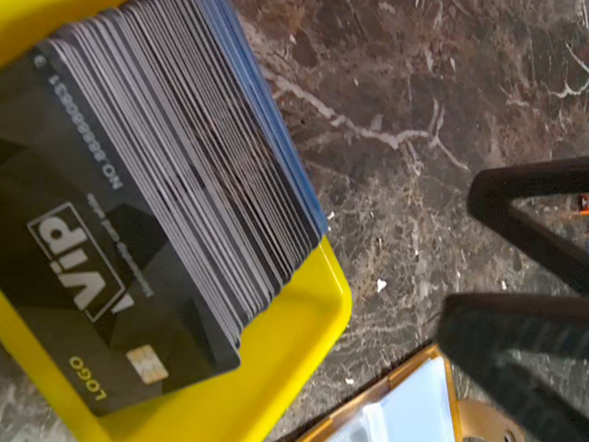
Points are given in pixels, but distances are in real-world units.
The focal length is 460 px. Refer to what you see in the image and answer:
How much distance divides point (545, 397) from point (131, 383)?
110 mm

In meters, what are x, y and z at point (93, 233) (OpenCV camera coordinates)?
(-0.052, 0.003, 0.118)

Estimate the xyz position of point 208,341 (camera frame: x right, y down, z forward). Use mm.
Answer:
(-24, 31, 126)

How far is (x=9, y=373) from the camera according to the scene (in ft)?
0.44

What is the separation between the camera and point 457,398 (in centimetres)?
29.6

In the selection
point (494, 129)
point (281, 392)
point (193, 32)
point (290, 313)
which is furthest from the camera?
point (494, 129)

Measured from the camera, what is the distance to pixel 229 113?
13.5 centimetres

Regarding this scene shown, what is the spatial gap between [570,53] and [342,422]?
46.9 cm

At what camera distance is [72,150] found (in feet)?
0.36

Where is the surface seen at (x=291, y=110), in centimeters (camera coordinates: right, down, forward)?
(-0.2, -4.8, 21.6)

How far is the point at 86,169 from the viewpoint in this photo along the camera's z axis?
11.2 centimetres

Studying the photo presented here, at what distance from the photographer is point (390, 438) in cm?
23.2

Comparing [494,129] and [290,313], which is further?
[494,129]

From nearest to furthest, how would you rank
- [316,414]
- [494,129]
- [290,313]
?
[290,313] → [316,414] → [494,129]

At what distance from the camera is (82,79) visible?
0.352 ft

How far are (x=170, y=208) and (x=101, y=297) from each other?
3.1cm

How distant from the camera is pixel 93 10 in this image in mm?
123

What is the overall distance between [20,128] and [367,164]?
17.6 cm

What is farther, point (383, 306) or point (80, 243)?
point (383, 306)

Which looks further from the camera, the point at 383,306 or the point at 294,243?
the point at 383,306

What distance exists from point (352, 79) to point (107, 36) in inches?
6.21

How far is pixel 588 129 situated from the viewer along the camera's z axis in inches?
20.49

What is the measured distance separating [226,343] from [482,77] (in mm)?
308
